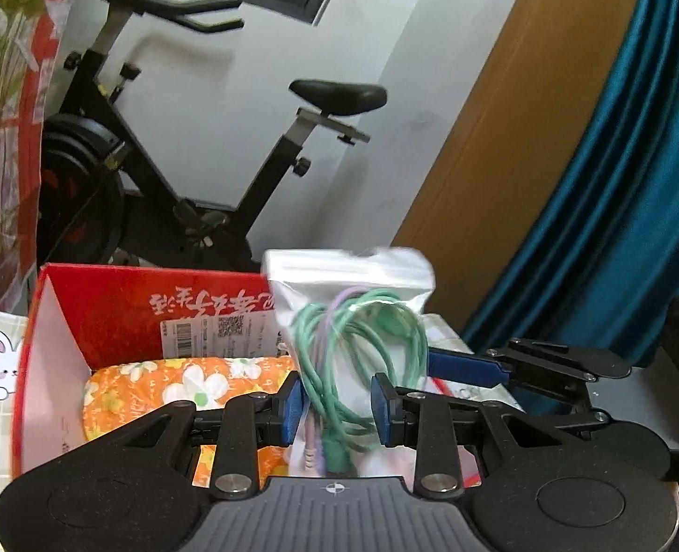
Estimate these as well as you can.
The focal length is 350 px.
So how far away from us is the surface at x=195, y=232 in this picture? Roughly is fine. 0.73 metres
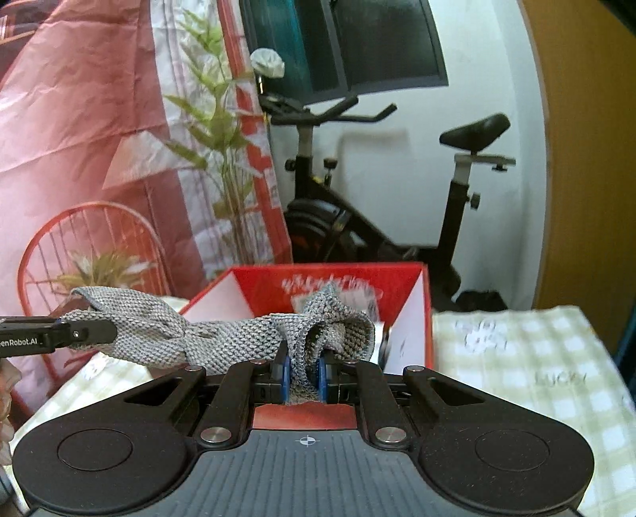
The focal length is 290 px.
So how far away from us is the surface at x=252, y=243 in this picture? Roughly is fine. 1.00 metres
